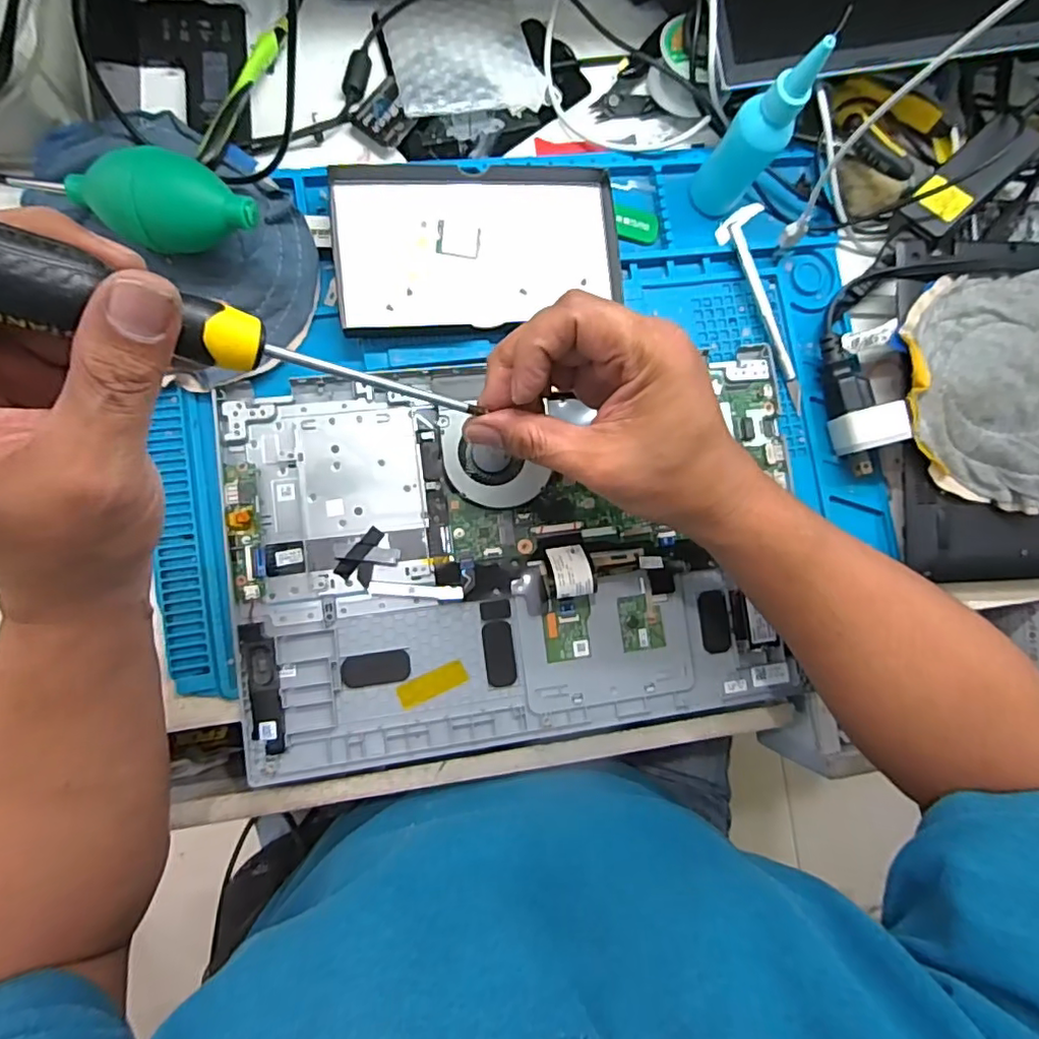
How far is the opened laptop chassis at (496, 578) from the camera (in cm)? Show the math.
Edges: (235, 651), (786, 651)
Physical span across the line of sight ≈ 34.8 cm
Apparent span = 786 − 235 = 551 px
Focal length ≈ 590 px
Distance from the camera = focal length × physical span / apparent span = 590 × 34.8 / 551 = 37.3 cm
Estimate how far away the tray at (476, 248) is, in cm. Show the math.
Edges: (331, 246), (617, 241)
Physical span across the line of sight ≈ 18.2 cm
Apparent span = √((617 − 331)² + (246 − 241)²) = 286 px
Distance from the camera = focal length × physical span / apparent span = 590 × 18.2 / 286 = 37.5 cm
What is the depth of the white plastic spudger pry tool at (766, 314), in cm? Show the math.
Edges: (754, 203), (797, 413)
Physical span across the line of sight ≈ 14.9 cm
Apparent span = √((797 − 754)² + (413 − 203)²) = 214 px
Distance from the camera = focal length × physical span / apparent span = 590 × 14.9 / 214 = 41.1 cm
